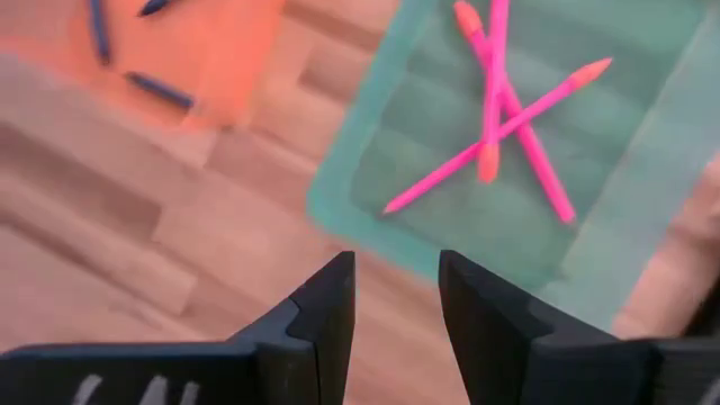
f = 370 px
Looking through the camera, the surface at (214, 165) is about 29.6 centimeters away.
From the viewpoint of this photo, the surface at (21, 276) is 32.6 centimeters away.
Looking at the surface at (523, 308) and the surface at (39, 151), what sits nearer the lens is the surface at (523, 308).
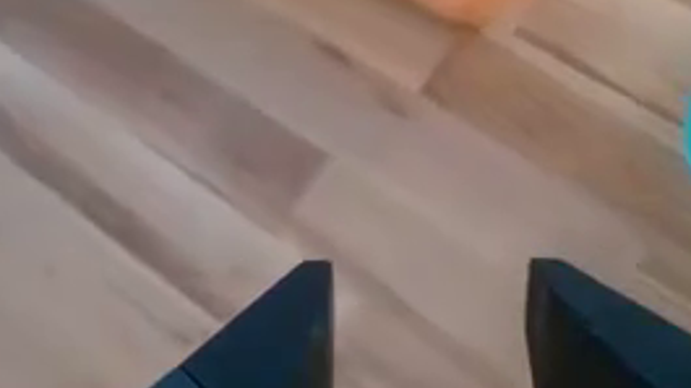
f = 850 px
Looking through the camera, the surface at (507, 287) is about 35.0 centimeters away.
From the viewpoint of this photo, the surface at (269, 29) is 40.2 centimeters away.
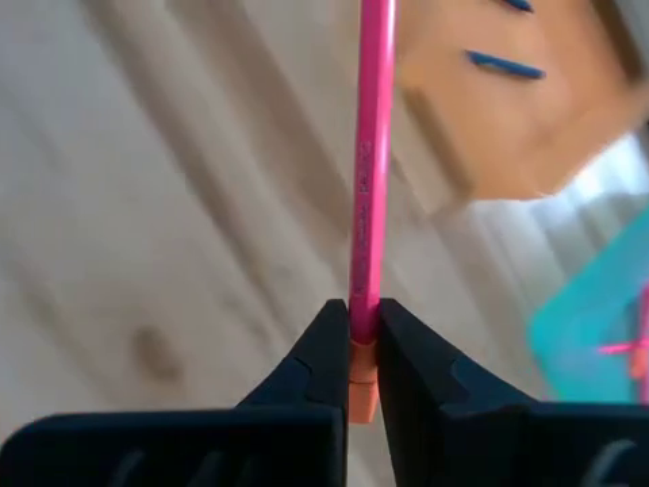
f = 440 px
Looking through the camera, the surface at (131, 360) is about 23.0 centimeters away.
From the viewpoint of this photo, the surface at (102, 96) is 23.7 centimeters away.
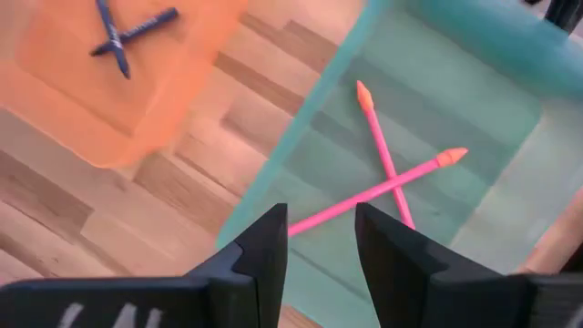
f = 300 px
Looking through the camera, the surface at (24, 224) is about 29.0 centimeters away.
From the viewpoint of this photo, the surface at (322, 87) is 26.5 centimeters away.
